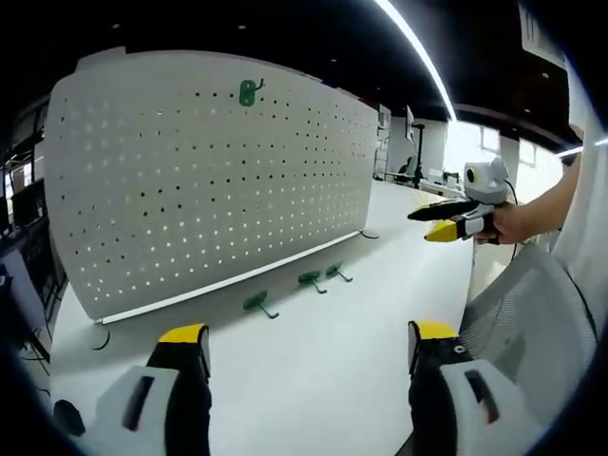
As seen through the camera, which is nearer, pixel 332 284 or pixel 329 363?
pixel 329 363

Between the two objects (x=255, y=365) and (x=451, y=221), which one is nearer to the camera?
(x=255, y=365)

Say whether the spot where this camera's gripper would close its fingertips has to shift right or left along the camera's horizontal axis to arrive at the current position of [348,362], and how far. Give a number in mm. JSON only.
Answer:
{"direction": "right", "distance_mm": 53}

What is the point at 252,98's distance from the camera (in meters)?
0.247

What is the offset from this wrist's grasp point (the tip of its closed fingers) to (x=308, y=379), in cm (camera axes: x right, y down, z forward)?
(0.4, 11.6, 5.9)

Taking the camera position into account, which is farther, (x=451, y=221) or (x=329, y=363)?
(x=451, y=221)

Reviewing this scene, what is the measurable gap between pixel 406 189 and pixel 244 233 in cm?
169.4

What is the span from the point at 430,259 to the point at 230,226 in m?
0.484

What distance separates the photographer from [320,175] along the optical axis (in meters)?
0.406

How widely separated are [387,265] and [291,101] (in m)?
0.391

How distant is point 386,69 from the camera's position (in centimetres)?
256.0

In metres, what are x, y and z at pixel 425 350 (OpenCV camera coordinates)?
(0.053, 0.052, 0.067)

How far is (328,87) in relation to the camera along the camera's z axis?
0.333m

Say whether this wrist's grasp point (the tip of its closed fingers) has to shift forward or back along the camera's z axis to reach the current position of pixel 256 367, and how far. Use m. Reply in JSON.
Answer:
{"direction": "forward", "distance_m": 0.067}

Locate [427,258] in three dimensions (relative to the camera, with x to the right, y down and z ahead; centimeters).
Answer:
(32.3, 7.0, 46.5)

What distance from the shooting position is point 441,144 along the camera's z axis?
4.140m

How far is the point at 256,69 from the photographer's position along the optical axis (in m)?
0.229

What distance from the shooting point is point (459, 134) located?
373.8 centimetres

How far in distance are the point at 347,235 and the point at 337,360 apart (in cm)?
38.8

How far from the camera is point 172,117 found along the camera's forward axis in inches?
7.17

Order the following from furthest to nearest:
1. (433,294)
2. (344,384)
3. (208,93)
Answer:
(433,294)
(208,93)
(344,384)

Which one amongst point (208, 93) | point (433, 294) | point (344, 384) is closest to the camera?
point (344, 384)

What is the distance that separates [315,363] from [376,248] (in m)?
0.368

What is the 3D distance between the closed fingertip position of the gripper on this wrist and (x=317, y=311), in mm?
184

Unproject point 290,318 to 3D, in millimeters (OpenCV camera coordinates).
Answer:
(-25, 126, 275)

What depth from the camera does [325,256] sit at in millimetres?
454

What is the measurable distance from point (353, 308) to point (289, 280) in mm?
128
